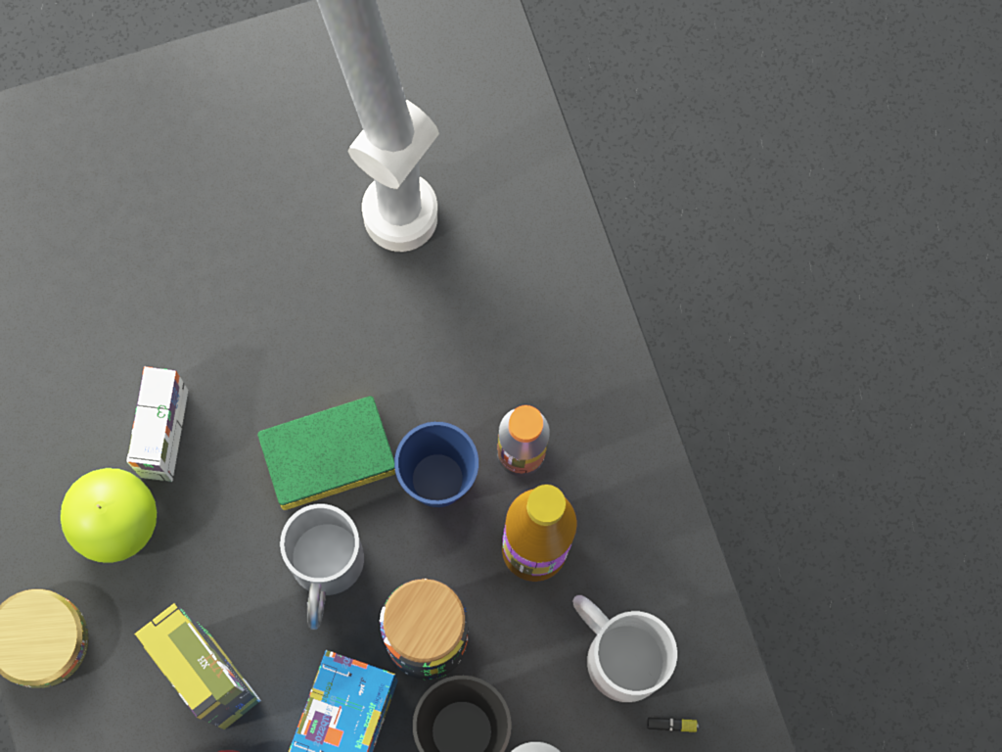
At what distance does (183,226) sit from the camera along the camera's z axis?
168.6cm

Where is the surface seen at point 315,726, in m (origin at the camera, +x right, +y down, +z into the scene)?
(-0.159, 0.300, 1.502)

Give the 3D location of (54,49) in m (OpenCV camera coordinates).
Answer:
(-0.613, -0.448, 2.407)

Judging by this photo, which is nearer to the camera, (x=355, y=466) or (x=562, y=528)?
(x=562, y=528)

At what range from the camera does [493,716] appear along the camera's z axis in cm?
154.2

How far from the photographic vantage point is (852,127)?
2.404 m

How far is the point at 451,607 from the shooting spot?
1.448 m

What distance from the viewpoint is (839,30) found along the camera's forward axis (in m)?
2.440

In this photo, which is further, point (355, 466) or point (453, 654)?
point (355, 466)

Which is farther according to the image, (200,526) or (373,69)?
(200,526)

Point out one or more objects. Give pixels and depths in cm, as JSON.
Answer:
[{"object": "mug", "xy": [627, 652], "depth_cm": 158.9}, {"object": "cup", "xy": [436, 463], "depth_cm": 162.9}]

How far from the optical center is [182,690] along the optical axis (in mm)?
1407

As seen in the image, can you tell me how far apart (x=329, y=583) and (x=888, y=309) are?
1083mm

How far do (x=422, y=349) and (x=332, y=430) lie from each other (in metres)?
0.122

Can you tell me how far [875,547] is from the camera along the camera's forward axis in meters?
2.258

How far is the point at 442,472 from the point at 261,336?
217mm

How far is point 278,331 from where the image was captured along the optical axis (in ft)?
5.452

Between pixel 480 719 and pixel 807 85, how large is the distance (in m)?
1.188
